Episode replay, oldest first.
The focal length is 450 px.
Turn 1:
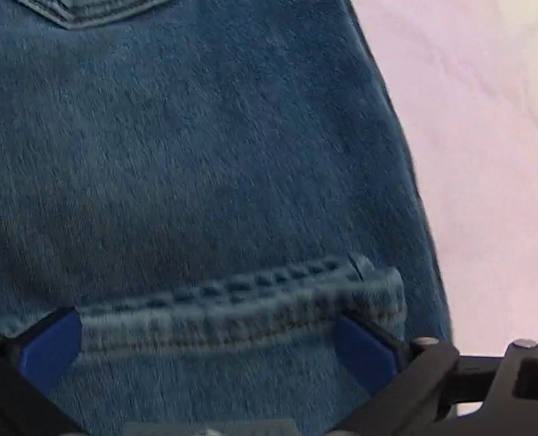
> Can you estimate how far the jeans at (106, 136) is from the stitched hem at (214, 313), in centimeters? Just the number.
6.7
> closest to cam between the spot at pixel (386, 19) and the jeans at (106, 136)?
jeans at (106, 136)
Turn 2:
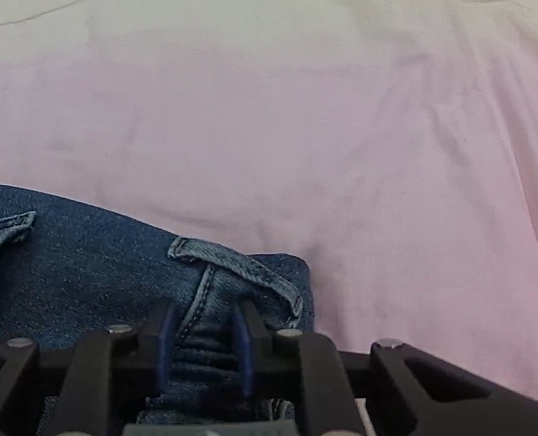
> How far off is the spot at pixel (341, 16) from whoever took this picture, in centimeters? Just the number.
32.4
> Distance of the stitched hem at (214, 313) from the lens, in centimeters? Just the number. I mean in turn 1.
13.7
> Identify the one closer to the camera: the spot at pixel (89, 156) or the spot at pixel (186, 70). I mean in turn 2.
spot at pixel (89, 156)
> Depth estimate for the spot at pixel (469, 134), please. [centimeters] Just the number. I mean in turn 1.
24.0
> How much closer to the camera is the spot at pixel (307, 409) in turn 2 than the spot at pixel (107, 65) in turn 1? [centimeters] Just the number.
7.6
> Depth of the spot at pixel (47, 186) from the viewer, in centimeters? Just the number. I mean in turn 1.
12.8
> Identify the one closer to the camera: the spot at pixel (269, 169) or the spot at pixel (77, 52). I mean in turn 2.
spot at pixel (269, 169)
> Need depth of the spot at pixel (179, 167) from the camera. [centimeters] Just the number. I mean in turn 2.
25.0
